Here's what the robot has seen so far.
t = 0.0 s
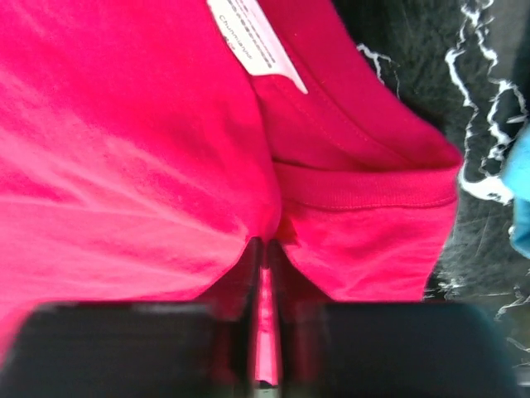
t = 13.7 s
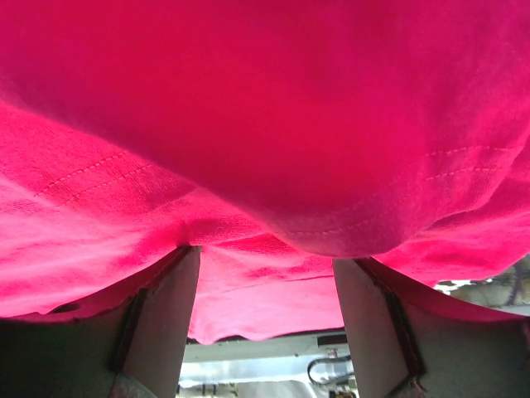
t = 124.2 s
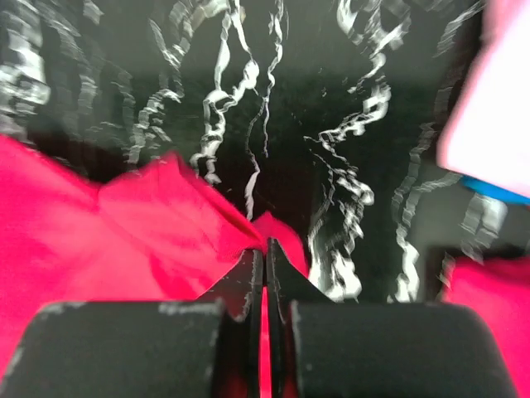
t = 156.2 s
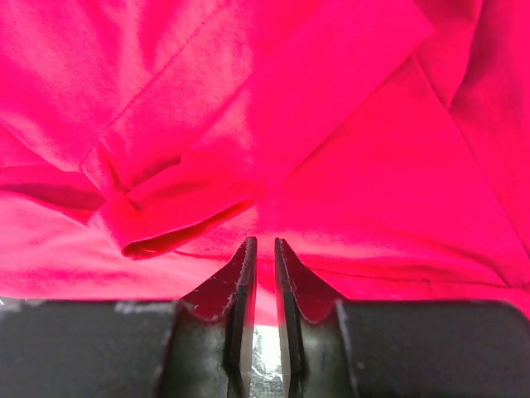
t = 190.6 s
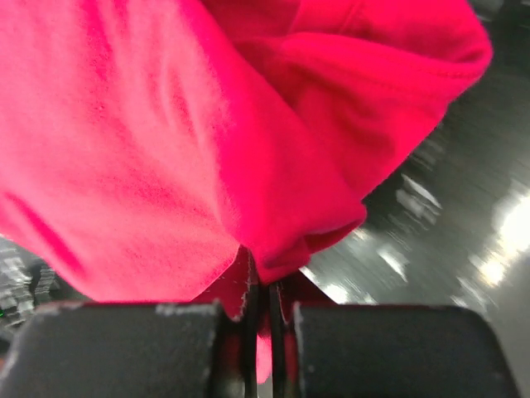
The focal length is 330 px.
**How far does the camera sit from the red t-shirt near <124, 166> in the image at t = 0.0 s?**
Approximately 13.8 centimeters

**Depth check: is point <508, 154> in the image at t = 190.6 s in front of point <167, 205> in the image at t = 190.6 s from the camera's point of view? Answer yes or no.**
Yes

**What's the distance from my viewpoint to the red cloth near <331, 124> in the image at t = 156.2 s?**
Approximately 13.3 centimeters

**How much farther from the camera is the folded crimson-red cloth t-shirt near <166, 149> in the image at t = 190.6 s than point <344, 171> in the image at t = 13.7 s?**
5.8 centimeters

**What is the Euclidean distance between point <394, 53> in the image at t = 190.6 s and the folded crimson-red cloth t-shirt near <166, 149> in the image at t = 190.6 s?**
Approximately 9.8 centimeters

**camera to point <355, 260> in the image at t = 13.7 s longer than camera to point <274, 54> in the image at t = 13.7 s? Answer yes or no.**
Yes

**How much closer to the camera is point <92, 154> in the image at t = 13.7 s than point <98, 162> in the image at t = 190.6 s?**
6.5 centimeters

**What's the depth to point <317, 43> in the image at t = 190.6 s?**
Approximately 10.7 centimeters

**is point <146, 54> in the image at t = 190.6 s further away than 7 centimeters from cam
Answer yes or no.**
Yes

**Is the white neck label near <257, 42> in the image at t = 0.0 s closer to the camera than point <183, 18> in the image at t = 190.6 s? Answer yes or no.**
Yes

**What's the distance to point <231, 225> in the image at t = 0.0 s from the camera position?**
Approximately 16.0 centimeters

